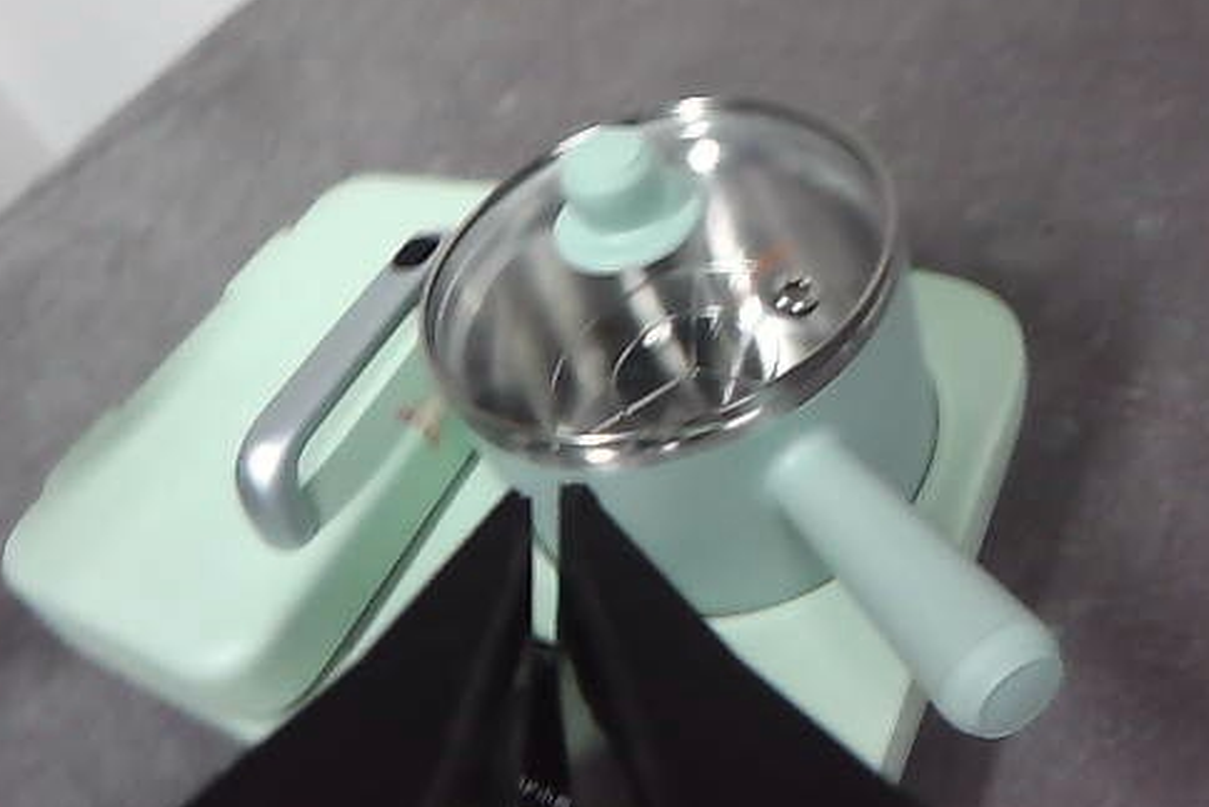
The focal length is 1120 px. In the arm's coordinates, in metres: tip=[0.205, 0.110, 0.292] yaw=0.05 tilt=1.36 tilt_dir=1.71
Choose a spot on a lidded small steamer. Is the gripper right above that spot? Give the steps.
Lidded small steamer: pixel (685, 351)
Going straight down, the gripper lands: below the picture
Offset right in the picture ≈ -0.006 m
Offset up in the picture ≈ 0.191 m
Picture right, in the arm's axes = (cos(yaw), sin(yaw)) = (cos(0.05), sin(0.05)) = (0.999, 0.050)
Picture up, in the arm's axes = (-sin(yaw), cos(yaw)) = (-0.050, 0.999)
Move = offset right × picture right + offset up × picture up = -0.006 × (0.999, 0.050) + 0.191 × (-0.050, 0.999) = (-0.016, 0.191) m
Goal = tip + move = (0.205, 0.110) + (-0.016, 0.191) = (0.189, 0.301) m
Distance to move = √((-0.016)² + 0.191²) = 0.192 m
Lined up (within 0.02 m)? 0.192 ≥ 0.02, so no
